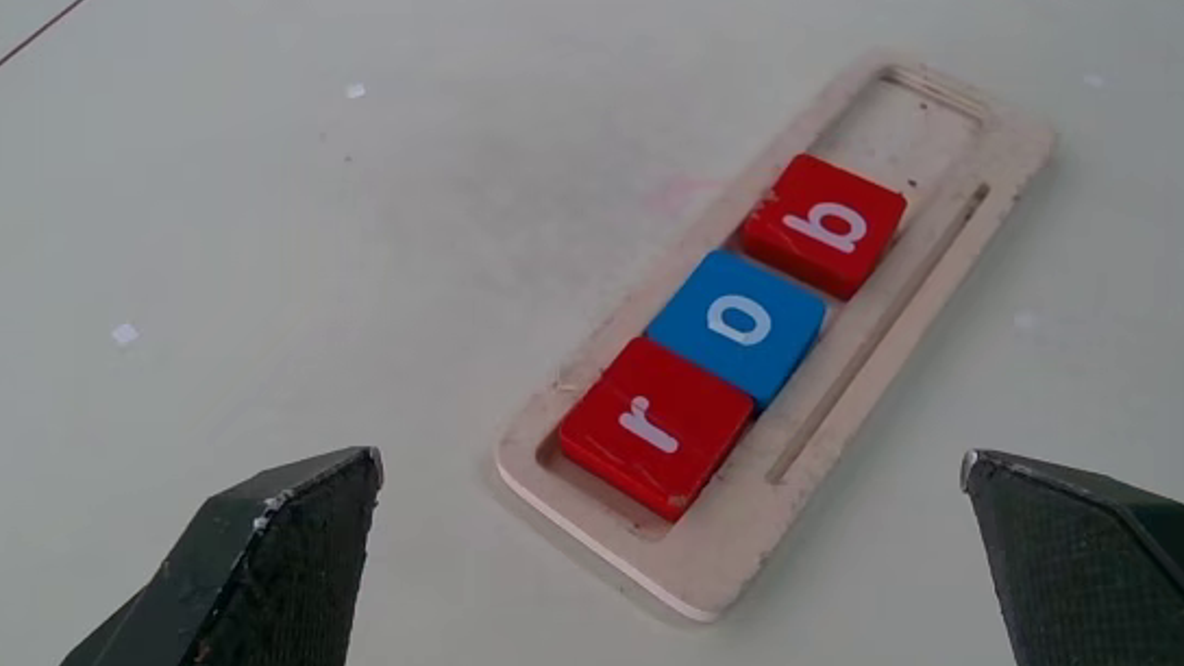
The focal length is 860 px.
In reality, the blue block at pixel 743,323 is 3.1 centimeters wide.
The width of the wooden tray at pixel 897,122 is 6.0 centimeters.
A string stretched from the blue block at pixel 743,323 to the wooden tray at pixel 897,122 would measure 8.7 centimeters.
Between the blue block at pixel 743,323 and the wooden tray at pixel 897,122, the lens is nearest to the blue block.
